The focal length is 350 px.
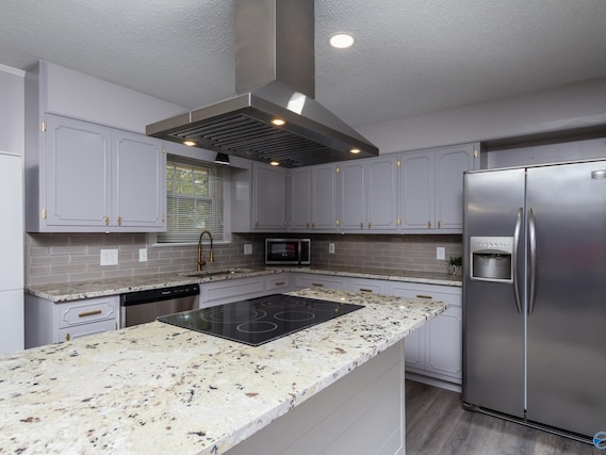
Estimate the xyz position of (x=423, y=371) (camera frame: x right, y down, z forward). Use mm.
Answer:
(1082, 1290, 3121)

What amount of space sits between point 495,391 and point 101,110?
11.9ft

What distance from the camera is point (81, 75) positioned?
2.66 m

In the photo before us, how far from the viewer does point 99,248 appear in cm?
305

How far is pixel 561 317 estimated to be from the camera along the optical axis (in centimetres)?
227

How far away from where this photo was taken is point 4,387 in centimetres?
96

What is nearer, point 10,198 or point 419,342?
point 10,198

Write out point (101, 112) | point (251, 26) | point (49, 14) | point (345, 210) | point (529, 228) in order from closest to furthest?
point (251, 26) → point (49, 14) → point (529, 228) → point (101, 112) → point (345, 210)

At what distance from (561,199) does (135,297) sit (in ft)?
10.0

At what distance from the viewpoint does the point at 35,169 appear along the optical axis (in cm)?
258

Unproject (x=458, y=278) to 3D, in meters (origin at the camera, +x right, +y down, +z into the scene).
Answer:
(1.40, 0.46, 3.12)

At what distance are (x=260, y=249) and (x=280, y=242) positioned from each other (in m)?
0.46

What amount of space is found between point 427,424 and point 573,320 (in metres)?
1.20

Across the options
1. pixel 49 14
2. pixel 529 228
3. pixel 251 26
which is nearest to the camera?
pixel 251 26

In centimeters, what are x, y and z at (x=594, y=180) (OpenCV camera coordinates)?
(185, -30, 216)

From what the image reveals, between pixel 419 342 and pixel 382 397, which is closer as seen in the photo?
pixel 382 397

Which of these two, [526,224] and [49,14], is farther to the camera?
[526,224]

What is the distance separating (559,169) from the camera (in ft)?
7.47

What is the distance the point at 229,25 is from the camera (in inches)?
78.5

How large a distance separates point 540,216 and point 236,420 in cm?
242

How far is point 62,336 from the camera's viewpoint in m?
2.32

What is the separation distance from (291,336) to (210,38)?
5.90 ft

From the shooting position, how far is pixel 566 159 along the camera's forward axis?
9.76 ft
